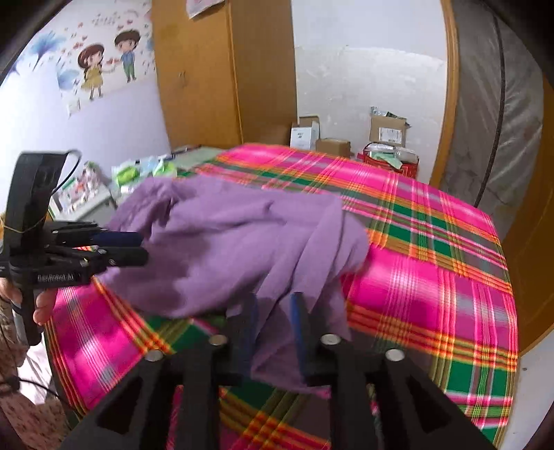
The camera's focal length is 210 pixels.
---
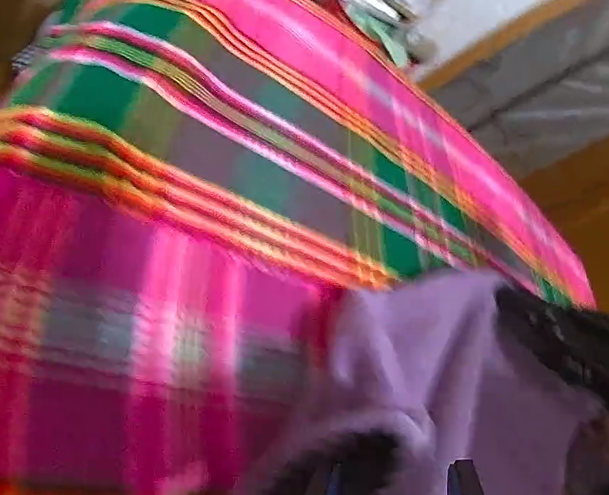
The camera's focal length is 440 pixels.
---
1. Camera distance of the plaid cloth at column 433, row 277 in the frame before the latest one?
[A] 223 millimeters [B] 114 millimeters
A
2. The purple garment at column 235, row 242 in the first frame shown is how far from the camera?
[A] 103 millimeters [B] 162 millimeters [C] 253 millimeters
C
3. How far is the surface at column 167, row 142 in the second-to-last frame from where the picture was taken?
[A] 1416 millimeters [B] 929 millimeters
A
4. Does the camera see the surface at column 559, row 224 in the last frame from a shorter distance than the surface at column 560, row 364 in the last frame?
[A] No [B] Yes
A
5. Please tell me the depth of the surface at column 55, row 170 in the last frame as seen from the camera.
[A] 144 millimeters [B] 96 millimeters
A
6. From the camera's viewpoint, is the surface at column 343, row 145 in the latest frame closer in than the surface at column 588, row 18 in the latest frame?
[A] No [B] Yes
B
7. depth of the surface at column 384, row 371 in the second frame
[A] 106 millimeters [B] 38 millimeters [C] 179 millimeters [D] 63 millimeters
C
